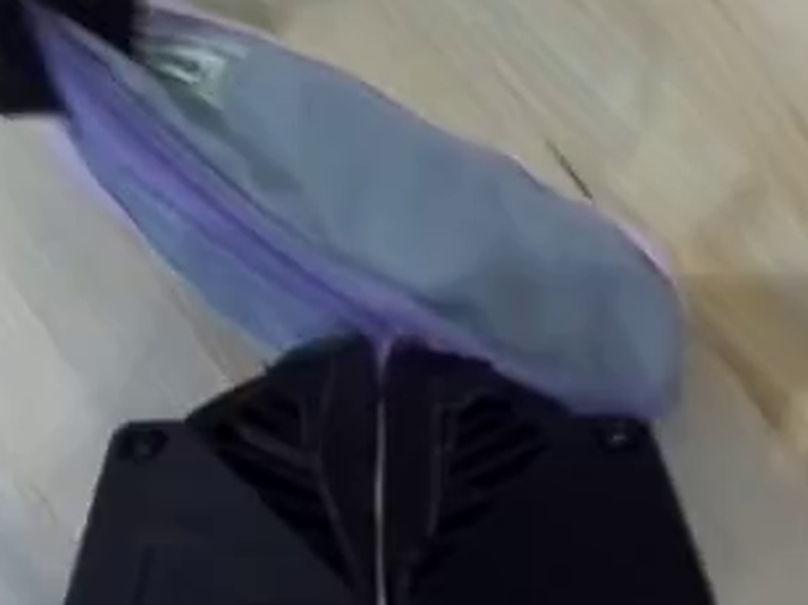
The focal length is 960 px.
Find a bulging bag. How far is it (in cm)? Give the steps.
Pixel: (340, 222)
Endpoints: (57, 84), (669, 401)
Apparent size = sqrt((669 - 57)^2 + (401 - 84)^2) = 689 px
Physical size: about 17.6 cm
Depth = focal length * physical size / apparent size = 960 * 17.6 / 689 = 24.5 cm
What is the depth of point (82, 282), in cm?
34.8
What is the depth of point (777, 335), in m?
0.304
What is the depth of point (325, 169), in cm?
25.1
